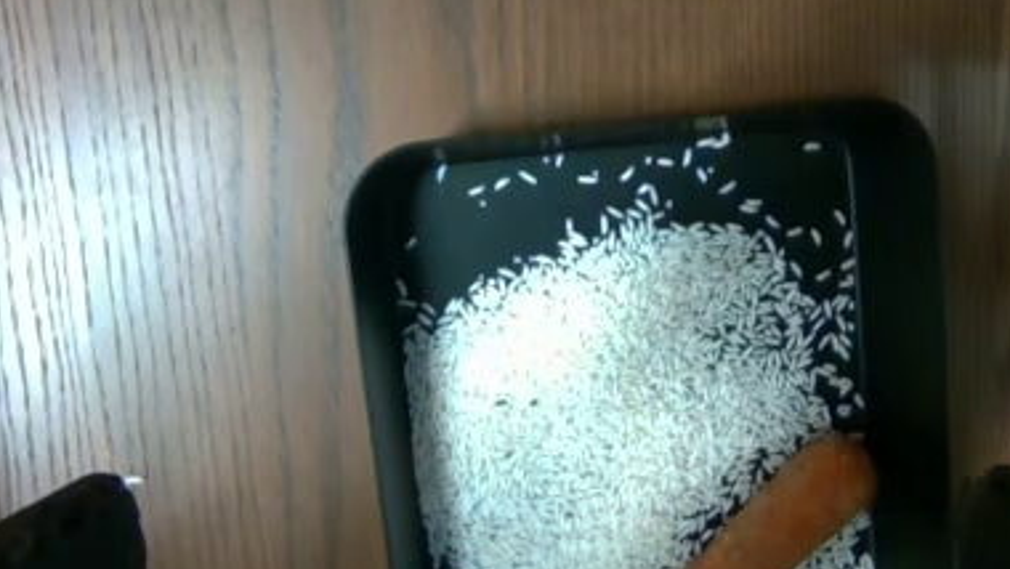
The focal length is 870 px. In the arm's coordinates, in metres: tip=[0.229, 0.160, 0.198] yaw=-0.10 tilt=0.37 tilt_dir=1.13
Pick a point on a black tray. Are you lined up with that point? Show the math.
Black tray: at (870, 158)
Where the gripper would land: (462, 247)
Error right in the picture ≈ 0.141 m
Error up in the picture ≈ 0.032 m
Picture right, in the arm's axes = (cos(yaw), sin(yaw)) = (cos(-0.10), sin(-0.10)) = (0.995, -0.100)
Picture up, in the arm's axes = (-sin(yaw), cos(yaw)) = (0.100, 0.995)
Move = error right × picture right + error up × picture up = 0.141 × (0.995, -0.100) + 0.032 × (0.100, 0.995) = (0.143, 0.018) m
Goal = tip + move = (0.229, 0.160) + (0.143, 0.018) = (0.372, 0.178) m
Distance to move = √(0.143² + 0.018²) = 0.144 m
Lined up (within 0.02 m)? 0.144 ≥ 0.02, so no
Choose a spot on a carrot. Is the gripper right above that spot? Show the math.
Carrot: at (817, 493)
Where the gripper would land: (462, 247)
Error right in the picture ≈ 0.122 m
Error up in the picture ≈ -0.083 m
Picture right, in the arm's axes = (cos(yaw), sin(yaw)) = (cos(-0.10), sin(-0.10)) = (0.995, -0.100)
Picture up, in the arm's axes = (-sin(yaw), cos(yaw)) = (0.100, 0.995)
Move = error right × picture right + error up × picture up = 0.122 × (0.995, -0.100) + (-0.083) × (0.100, 0.995) = (0.113, -0.095) m
Goal = tip + move = (0.229, 0.160) + (0.113, -0.095) = (0.342, 0.065) m
Distance to move = √(0.113² + (-0.095)²) = 0.148 m
Lined up (within 0.02 m)? 0.148 ≥ 0.02, so no
